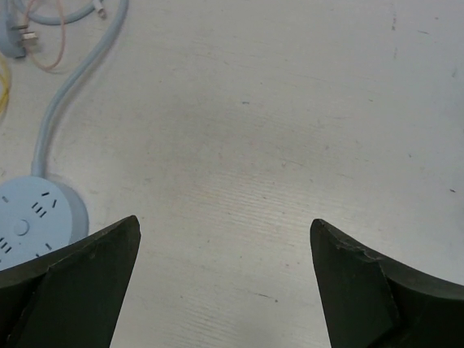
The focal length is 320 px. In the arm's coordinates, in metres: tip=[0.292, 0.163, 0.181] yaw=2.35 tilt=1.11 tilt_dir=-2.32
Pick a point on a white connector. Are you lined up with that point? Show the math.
White connector: pixel (99, 7)
Going straight down, the gripper lands at: (244, 245)
Offset right in the image ≈ -0.164 m
Offset up in the image ≈ 0.262 m
Image right, in the arm's axes = (cos(yaw), sin(yaw)) = (cos(2.35), sin(2.35)) = (-0.703, 0.711)
Image up, in the arm's axes = (-sin(yaw), cos(yaw)) = (-0.711, -0.703)
Move = offset right × image right + offset up × image up = -0.164 × (-0.703, 0.711) + 0.262 × (-0.711, -0.703) = (-0.071, -0.301) m
Target = tip + move = (0.292, 0.163) + (-0.071, -0.301) = (0.221, -0.138) m
Length of the move = √((-0.071)² + (-0.301)²) = 0.309 m
Lined up (within 0.02 m)? 0.309 ≥ 0.02, so no
